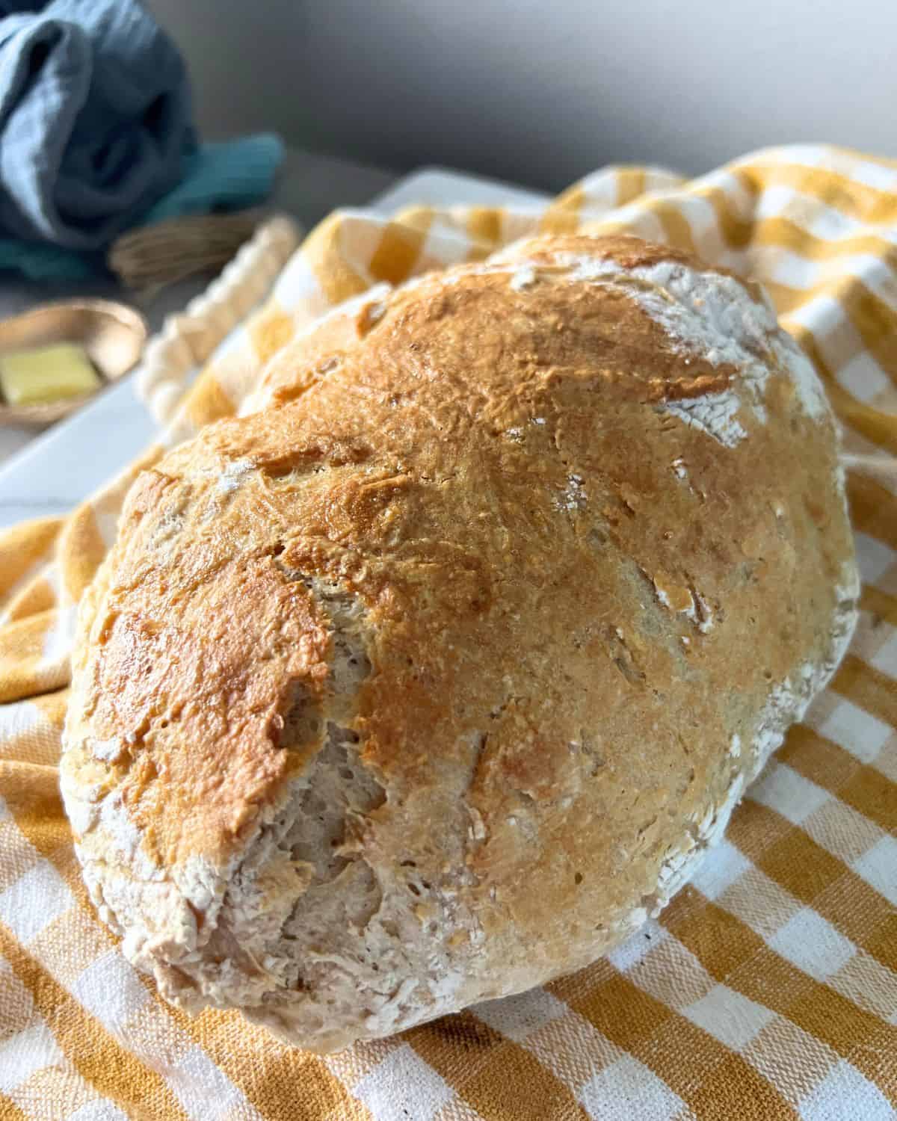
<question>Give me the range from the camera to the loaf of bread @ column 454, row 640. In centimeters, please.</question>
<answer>~38.7 cm.</answer>
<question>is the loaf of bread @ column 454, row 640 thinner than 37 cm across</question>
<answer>Yes.</answer>
